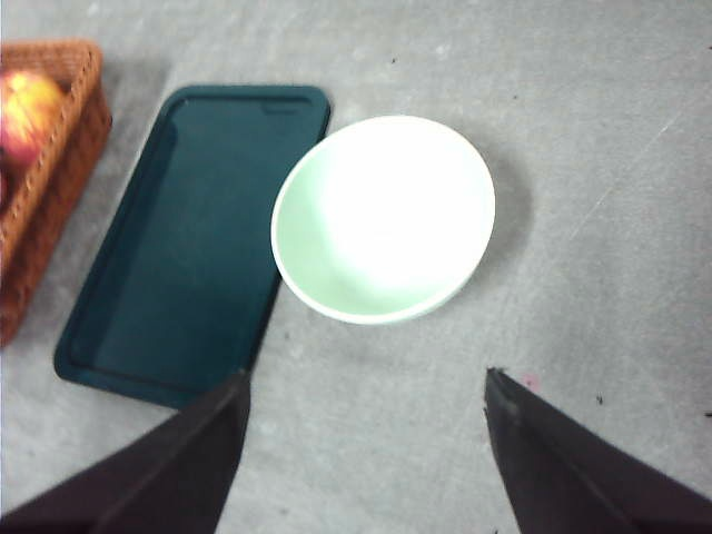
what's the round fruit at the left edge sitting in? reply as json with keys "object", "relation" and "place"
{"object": "round fruit", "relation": "in", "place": "brown basket"}

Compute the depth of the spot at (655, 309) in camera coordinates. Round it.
29 cm

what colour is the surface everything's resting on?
the surface is grey.

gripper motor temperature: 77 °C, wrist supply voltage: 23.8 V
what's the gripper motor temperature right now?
77 °C

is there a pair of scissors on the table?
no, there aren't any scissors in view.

